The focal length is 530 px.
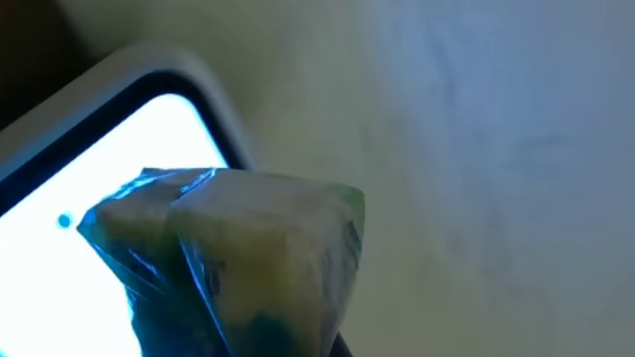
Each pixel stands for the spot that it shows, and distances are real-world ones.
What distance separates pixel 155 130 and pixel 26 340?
58 millimetres

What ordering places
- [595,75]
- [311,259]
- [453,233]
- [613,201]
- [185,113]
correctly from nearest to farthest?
[311,259] < [185,113] < [595,75] < [613,201] < [453,233]

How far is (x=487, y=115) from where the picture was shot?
0.177 metres

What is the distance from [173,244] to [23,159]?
4.6cm

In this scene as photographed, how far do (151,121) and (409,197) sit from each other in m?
0.113

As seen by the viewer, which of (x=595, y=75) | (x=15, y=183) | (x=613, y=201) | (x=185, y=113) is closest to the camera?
(x=15, y=183)

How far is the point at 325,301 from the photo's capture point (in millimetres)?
77

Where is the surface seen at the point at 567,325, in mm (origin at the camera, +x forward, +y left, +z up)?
(218, -99, -59)

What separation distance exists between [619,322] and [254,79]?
0.544 feet

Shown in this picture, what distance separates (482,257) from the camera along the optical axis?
0.698 ft

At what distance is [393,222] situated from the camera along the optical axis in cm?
21.8

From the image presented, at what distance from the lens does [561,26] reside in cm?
15.4

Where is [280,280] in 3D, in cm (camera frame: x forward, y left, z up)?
(7.3, 0.5, -1.4)

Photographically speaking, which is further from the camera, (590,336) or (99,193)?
(590,336)

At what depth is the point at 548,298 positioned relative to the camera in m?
0.213

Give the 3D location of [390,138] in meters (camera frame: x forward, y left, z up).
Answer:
(0.195, -0.026, 0.015)

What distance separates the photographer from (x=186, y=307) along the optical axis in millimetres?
89

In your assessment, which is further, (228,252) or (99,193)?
(99,193)

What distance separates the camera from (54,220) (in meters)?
0.113

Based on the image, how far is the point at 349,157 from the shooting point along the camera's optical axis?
0.206 metres

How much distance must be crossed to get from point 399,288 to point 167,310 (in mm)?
164

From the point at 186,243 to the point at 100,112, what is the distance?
52mm
